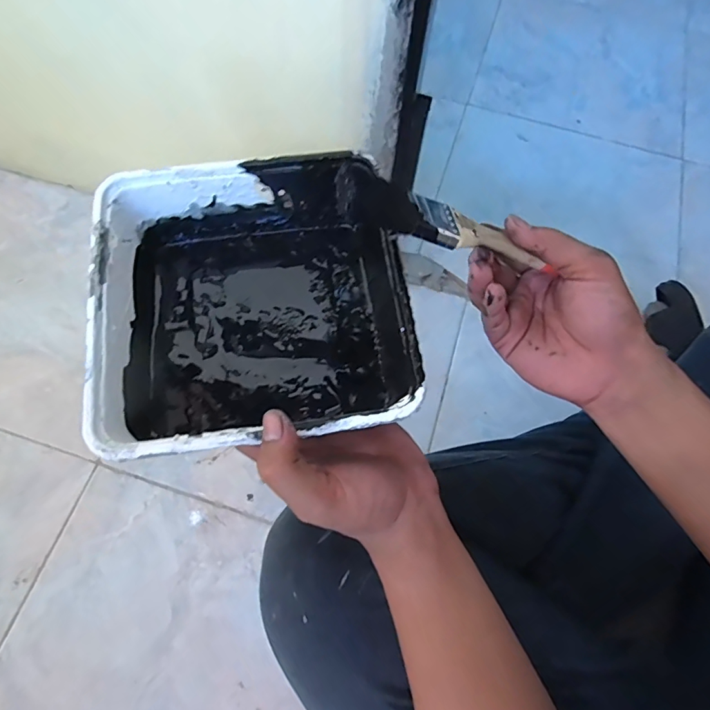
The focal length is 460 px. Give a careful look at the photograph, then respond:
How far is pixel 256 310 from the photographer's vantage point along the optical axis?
35.8 cm

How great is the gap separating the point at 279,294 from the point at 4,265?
0.549 metres

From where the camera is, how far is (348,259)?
0.373 metres

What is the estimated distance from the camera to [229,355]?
340 millimetres

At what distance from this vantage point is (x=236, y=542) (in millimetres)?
547

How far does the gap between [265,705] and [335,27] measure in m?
0.672

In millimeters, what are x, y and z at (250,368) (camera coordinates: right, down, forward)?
(-76, 10, 335)

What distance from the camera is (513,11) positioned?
957 millimetres

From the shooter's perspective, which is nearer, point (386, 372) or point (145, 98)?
point (386, 372)

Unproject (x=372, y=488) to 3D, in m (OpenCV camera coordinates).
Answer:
(0.010, 0.078, 0.268)

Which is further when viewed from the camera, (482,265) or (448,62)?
(448,62)

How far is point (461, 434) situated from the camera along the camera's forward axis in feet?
2.011

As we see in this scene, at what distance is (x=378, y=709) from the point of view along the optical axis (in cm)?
31.3

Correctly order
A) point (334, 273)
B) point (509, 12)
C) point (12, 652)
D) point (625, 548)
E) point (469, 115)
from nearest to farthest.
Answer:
point (334, 273), point (625, 548), point (12, 652), point (469, 115), point (509, 12)

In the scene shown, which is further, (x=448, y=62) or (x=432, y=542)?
(x=448, y=62)

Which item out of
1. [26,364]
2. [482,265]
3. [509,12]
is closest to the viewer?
[482,265]

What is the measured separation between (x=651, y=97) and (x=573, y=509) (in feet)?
2.752

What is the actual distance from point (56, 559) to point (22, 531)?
5.4 centimetres

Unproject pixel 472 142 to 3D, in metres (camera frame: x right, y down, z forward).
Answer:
(0.207, -0.375, 0.811)

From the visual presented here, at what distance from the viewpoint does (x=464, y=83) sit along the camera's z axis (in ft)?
2.880

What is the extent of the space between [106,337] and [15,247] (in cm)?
54.5

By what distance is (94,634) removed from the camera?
504mm

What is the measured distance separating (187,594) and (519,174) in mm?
790
